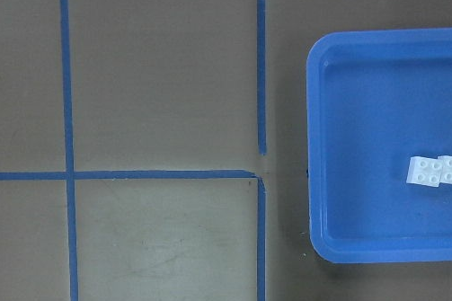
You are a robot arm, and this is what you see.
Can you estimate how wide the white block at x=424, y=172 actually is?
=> 1.4 inches.
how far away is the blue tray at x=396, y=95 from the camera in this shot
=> 19.8 inches.
